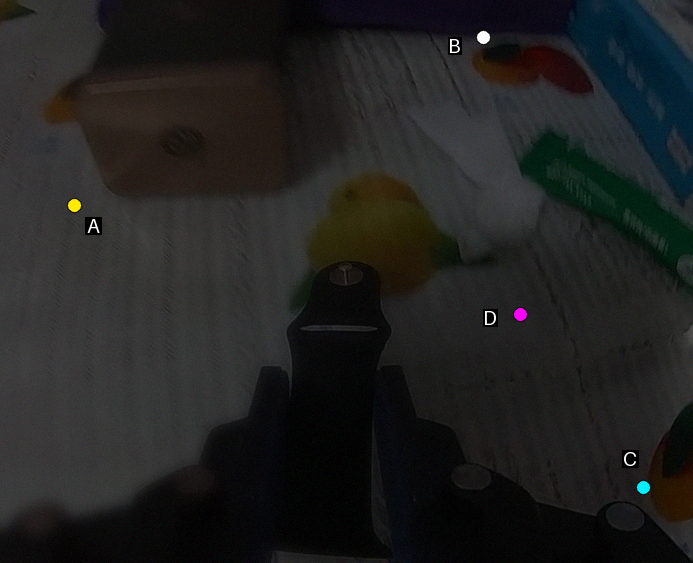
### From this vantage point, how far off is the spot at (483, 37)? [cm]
Looks like 28.9 centimetres.

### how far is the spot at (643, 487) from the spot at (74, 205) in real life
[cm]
Estimated: 26.7 centimetres.

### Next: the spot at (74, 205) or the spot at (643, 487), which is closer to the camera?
The spot at (643, 487), I think.

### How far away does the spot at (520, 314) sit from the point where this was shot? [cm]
19.4 centimetres.

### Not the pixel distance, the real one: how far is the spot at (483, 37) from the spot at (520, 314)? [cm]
Approximately 19.2 centimetres.

